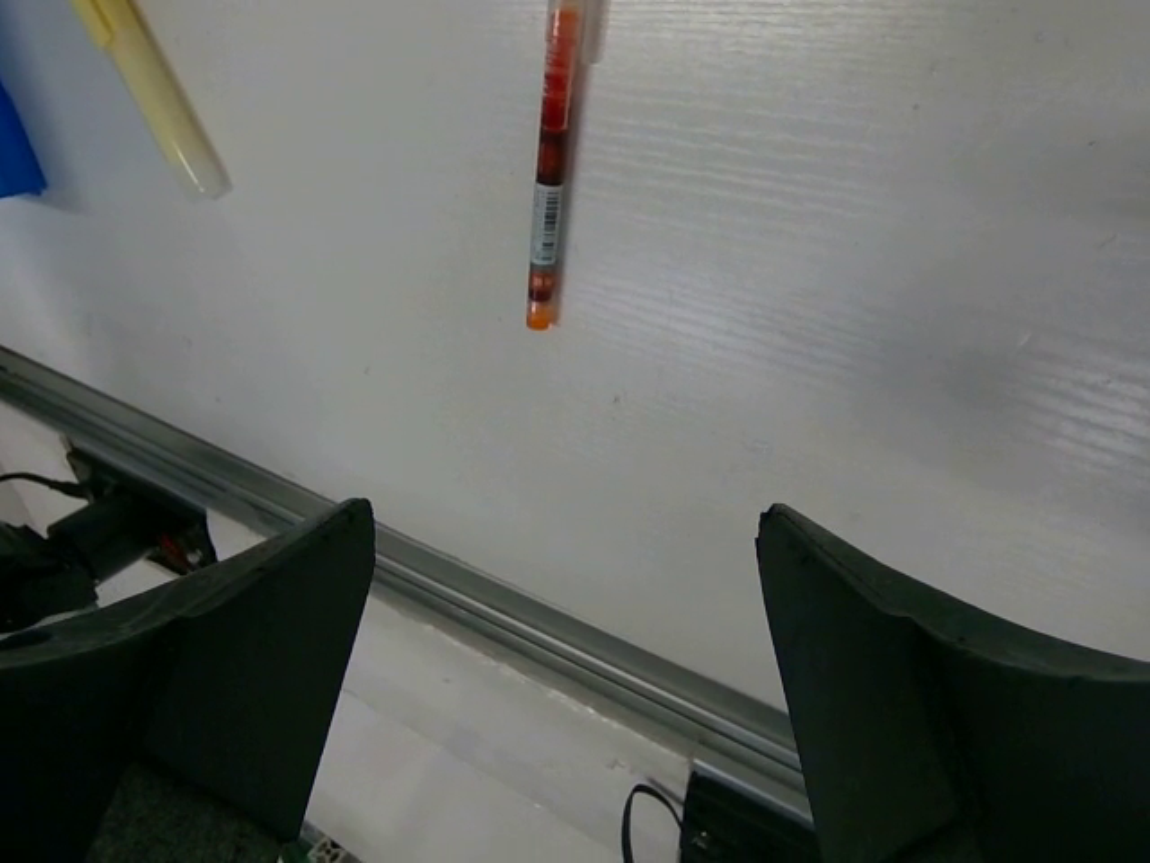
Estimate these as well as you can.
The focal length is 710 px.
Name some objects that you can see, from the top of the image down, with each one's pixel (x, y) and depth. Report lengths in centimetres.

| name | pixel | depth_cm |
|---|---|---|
| yellow marker | [114, 26] | 31.6 |
| red pen | [547, 193] | 24.4 |

